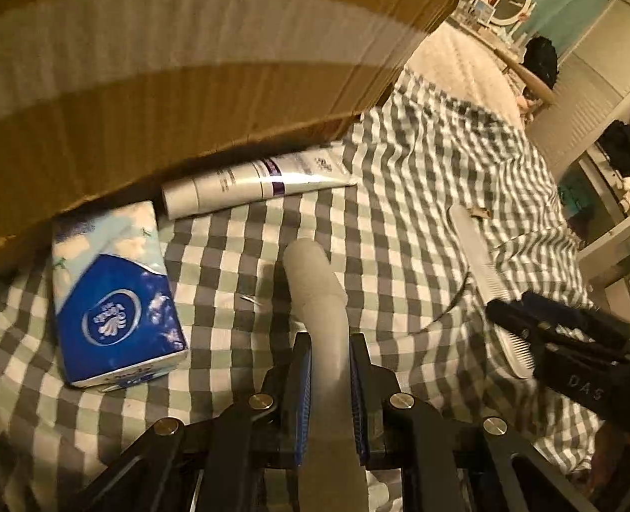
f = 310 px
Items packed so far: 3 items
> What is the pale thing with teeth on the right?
It is a comb.
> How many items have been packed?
3 items have been packed so far.
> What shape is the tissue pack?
Rectangular block
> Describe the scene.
A black gripper is over a checkered cloth, with a long pale object between its jaws. A blue tissue pack, a white tube, a pale comb and a cardboard box are around it. Another black gripper is at the right, and a cluttered room is in the background.
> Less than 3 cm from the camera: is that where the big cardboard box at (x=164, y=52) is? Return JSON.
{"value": false}
